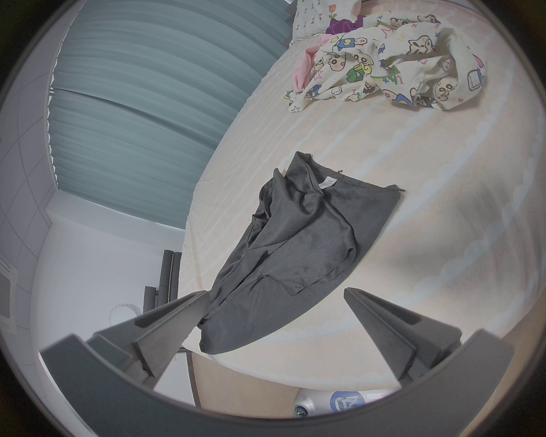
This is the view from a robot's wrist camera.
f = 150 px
What is the Euclidean distance between point (344, 216) and point (168, 224)? I need it in cm. Answer: 283.7 cm.
What's the camera's distance to point (212, 175)? I need it in cm. Answer: 91.0 cm.
Tell me how far into the scene point (168, 224) sits, measured from the camera. I need it in cm. Answer: 226.0 cm.
point (227, 337) further than 16 cm from cam Answer: Yes.
Calculate the distance from point (273, 141) to point (353, 320). I need it in cm. Answer: 42.0 cm.
Based on this photo, what's the distance between point (211, 334) and point (227, 337)? I need it in cm. Answer: 10.2 cm.
I'd like the distance from the camera to point (344, 216). I need it in cm. Answer: 17.3 cm.
Please tell me the depth of point (353, 320) as seen from the camera. I need it in cm. Answer: 13.1 cm.
